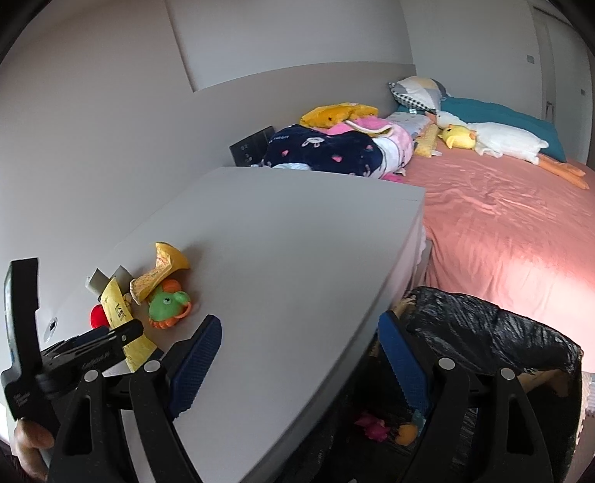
**Locate the black-lined trash bin with one point. (Use "skip" if it's out of view.)**
[492, 322]

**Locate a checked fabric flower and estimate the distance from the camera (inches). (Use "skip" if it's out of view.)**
skip

